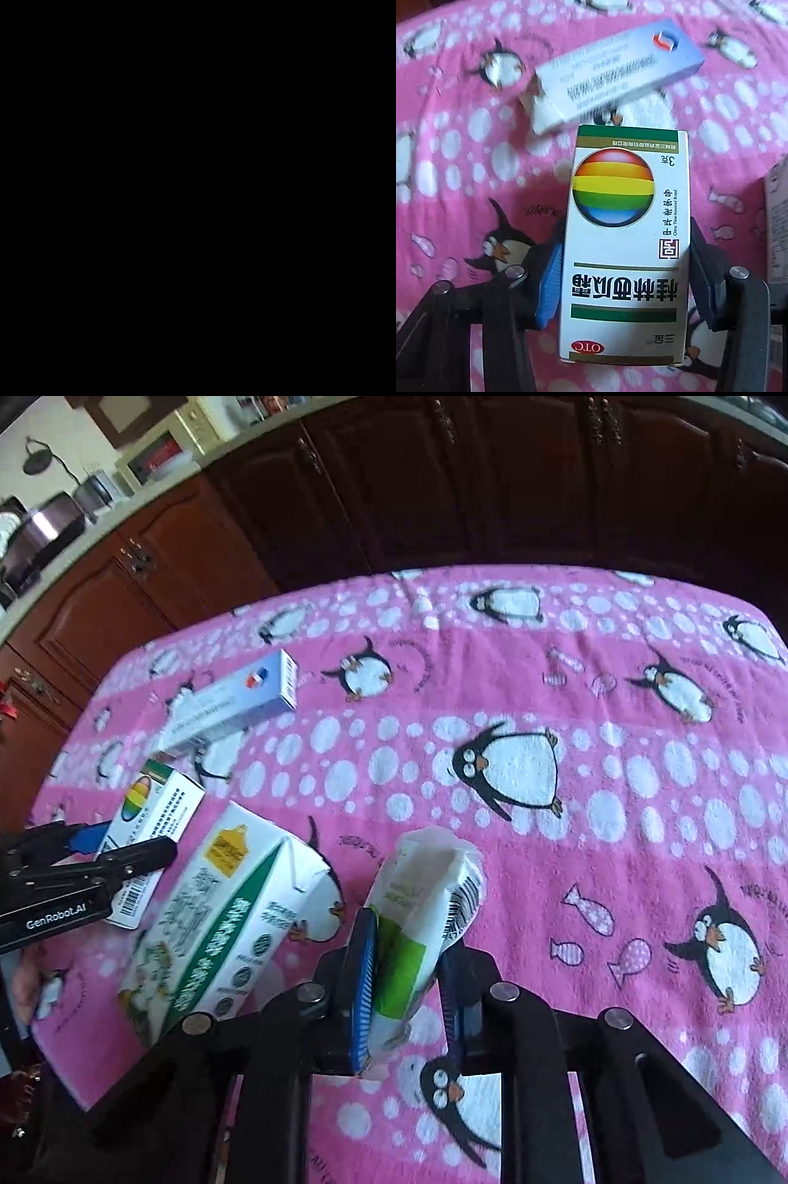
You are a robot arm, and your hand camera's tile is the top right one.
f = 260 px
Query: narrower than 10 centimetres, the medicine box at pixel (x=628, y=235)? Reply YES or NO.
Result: YES
